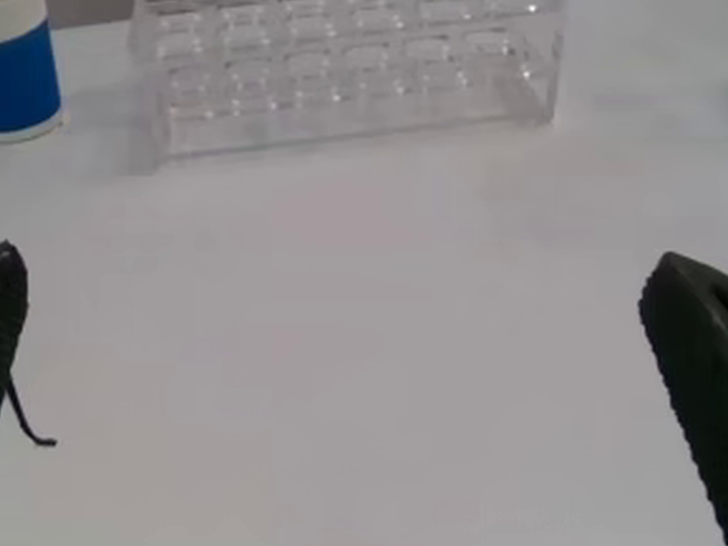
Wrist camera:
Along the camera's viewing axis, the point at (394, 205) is 43.3 cm out.
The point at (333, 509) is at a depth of 28.8 cm.
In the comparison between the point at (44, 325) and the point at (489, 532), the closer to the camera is the point at (489, 532).
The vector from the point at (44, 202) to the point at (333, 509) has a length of 26.6 cm.
